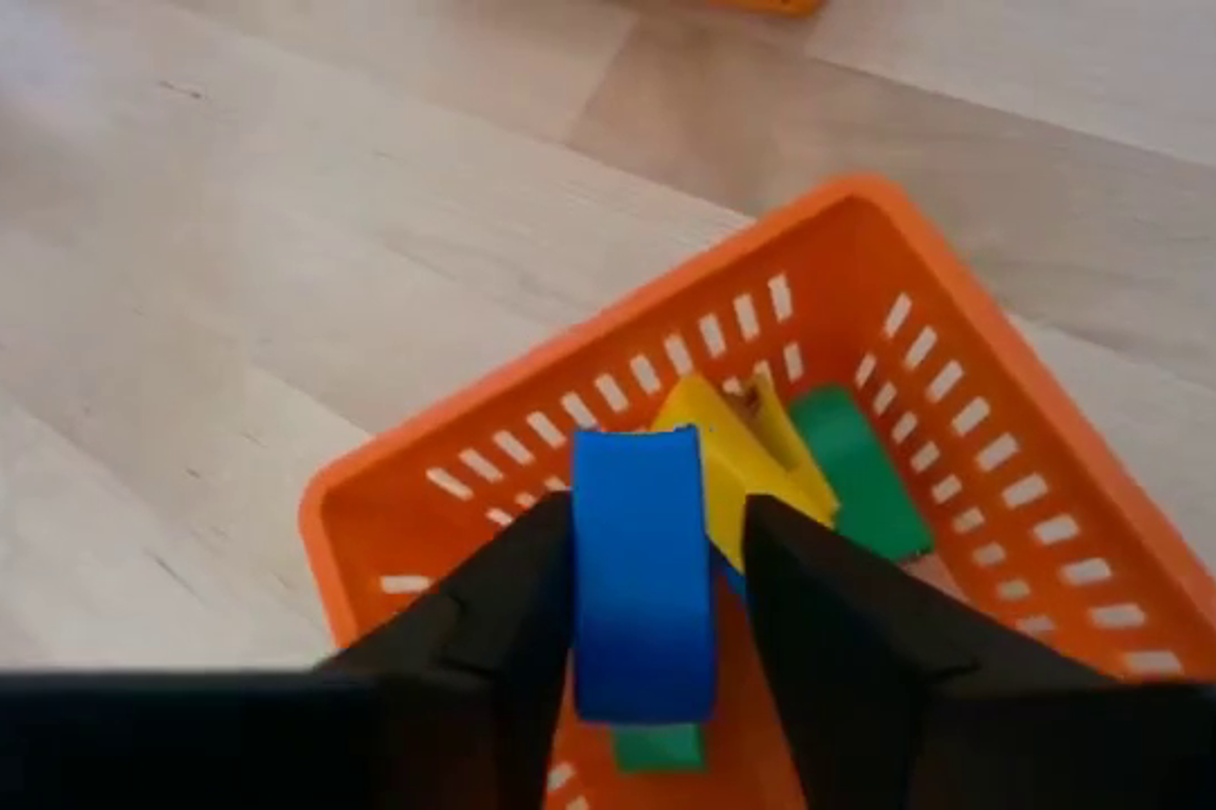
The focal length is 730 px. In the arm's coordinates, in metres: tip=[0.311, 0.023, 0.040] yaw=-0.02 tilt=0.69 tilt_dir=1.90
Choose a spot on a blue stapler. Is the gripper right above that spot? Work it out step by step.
Blue stapler: at (640, 572)
Going straight down, the gripper lands at: (667, 528)
Gap right in the picture ≈ 0.001 m
Gap up in the picture ≈ -0.008 m
Picture right, in the arm's axes = (cos(yaw), sin(yaw)) = (cos(-0.02), sin(-0.02)) = (1.000, -0.020)
Picture up, in the arm's axes = (-sin(yaw), cos(yaw)) = (0.020, 1.000)
Move = gap right * picture right + gap up * picture up = 0.001 * (1.000, -0.020) + (-0.008) * (0.020, 1.000) = (0.001, -0.008) m
New position = tip + move = (0.311, 0.023) + (0.001, -0.008) = (0.312, 0.015) m
Length of the move = sqrt(0.001^2 + (-0.008)^2) = 0.008 m
Lined up (within 0.02 m)? 0.008 < 0.02, so yes
